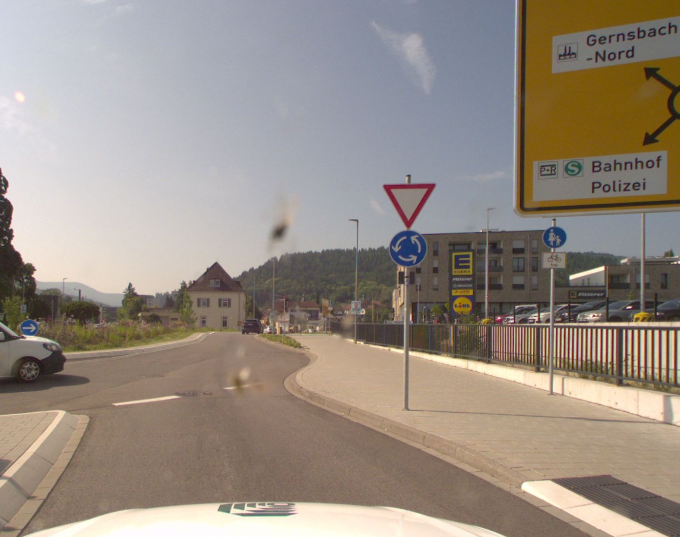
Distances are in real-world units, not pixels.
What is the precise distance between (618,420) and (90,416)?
25.0ft

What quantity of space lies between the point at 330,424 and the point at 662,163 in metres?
4.94

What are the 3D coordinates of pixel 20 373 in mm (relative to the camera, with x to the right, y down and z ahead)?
(-7648, 2422, 9885)

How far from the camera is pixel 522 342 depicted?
1167 centimetres

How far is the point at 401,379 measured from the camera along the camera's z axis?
37.7 feet

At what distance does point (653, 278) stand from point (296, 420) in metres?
94.5

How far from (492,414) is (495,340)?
6063 mm

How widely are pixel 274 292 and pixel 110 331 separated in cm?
1865

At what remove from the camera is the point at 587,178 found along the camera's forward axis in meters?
6.19

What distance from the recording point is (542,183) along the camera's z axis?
623cm

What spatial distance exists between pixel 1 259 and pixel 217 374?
65.6 metres

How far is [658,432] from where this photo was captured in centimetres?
643

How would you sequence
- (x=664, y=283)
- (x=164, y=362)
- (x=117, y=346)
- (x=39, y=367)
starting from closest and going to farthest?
(x=39, y=367), (x=164, y=362), (x=117, y=346), (x=664, y=283)

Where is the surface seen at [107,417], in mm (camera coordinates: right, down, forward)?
(-3575, 2247, 6542)

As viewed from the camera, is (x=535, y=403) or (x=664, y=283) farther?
(x=664, y=283)

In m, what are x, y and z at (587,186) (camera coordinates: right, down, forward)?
(2.71, -0.87, 6.18)

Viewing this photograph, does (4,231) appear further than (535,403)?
Yes

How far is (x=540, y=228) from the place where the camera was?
1003 centimetres

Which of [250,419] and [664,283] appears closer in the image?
[250,419]

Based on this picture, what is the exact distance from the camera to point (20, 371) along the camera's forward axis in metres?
9.88

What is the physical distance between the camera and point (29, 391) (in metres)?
8.67

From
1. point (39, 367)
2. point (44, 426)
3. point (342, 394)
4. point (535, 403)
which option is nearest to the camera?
point (44, 426)

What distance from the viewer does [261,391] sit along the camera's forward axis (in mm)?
9956
